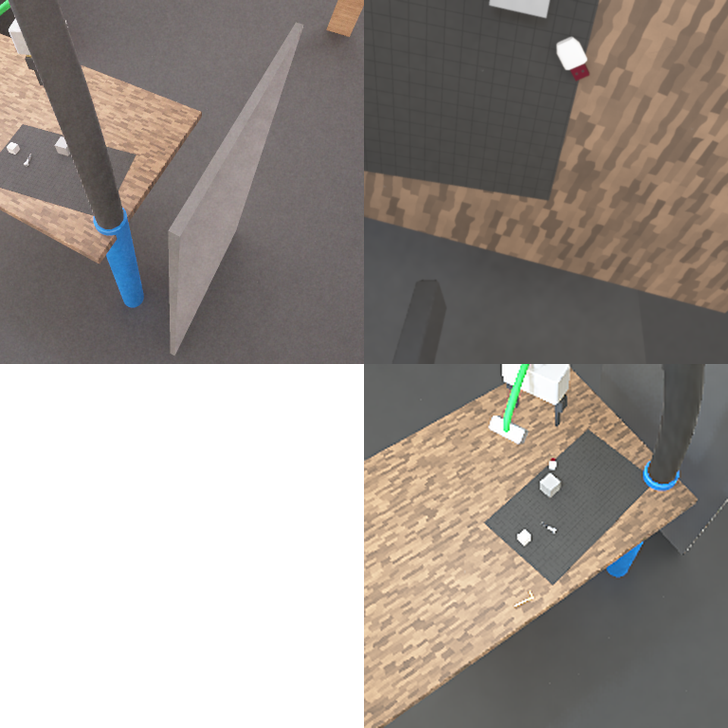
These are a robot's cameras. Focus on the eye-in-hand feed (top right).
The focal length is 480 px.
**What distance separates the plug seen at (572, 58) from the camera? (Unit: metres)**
0.359 m

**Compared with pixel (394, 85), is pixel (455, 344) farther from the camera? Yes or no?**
Yes

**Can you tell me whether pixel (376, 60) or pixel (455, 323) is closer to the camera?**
Pixel (376, 60)

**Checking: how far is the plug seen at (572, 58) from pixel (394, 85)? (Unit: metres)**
0.147 m

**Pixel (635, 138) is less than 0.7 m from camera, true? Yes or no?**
Yes

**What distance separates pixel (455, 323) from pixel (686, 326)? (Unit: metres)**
1.376 m

